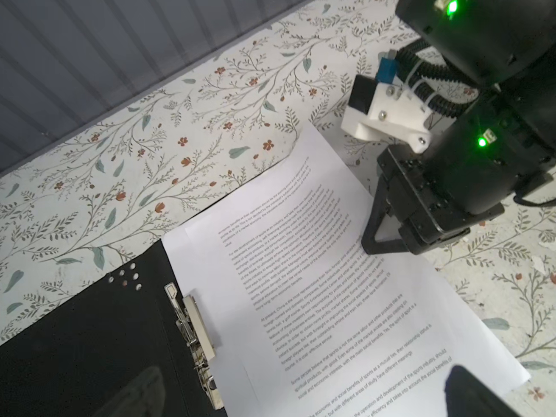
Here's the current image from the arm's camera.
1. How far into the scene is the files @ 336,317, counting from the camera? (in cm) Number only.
28.1
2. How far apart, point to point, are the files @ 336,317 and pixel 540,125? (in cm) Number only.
21.7
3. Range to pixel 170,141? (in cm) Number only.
47.0
